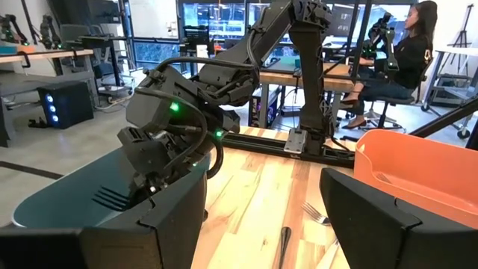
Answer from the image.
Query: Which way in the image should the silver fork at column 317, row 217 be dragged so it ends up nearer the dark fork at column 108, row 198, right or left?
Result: left
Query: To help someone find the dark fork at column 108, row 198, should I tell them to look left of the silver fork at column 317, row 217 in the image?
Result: yes
